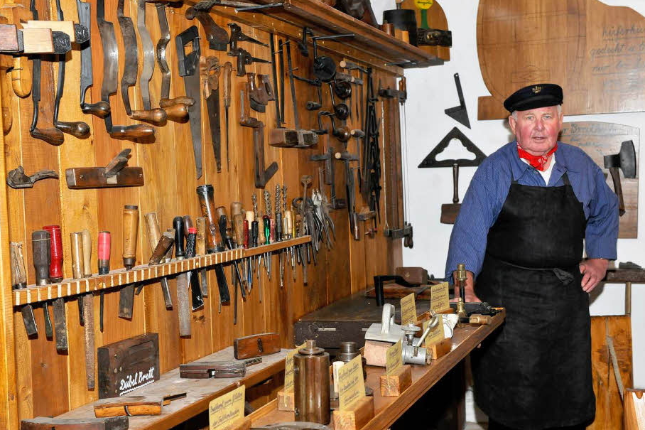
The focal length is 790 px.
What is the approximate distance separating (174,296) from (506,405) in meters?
1.96

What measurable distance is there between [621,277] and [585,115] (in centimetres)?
115

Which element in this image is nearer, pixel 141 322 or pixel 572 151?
pixel 141 322

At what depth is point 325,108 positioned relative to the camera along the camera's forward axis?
14.8 feet

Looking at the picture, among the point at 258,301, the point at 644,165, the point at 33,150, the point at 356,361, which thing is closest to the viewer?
the point at 356,361

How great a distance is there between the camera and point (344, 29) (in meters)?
4.14

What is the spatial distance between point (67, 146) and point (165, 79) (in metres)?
0.58

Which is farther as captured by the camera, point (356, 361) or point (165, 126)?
point (165, 126)

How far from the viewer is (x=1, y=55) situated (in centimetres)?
218

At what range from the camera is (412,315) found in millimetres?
2779

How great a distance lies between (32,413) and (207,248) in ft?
3.30

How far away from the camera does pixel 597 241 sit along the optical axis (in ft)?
14.1

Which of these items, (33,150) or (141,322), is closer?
(33,150)

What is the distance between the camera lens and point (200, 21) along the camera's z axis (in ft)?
10.5

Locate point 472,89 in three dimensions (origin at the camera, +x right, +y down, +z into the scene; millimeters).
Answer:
(1084, -906, 5697)

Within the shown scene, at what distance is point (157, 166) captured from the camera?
9.53 feet

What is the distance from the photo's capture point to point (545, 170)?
159 inches

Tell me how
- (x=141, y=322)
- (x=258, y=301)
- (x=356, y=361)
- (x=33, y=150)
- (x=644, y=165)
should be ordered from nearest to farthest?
1. (x=356, y=361)
2. (x=33, y=150)
3. (x=141, y=322)
4. (x=258, y=301)
5. (x=644, y=165)

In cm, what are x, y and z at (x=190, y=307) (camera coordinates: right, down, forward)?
(-52, 36, 311)

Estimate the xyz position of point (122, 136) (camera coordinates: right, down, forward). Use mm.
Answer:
(-681, -266, 2695)

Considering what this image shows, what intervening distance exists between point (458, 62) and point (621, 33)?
44.2 inches

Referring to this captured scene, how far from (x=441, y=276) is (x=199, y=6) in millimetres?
3363

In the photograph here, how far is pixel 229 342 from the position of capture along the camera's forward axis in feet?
11.2
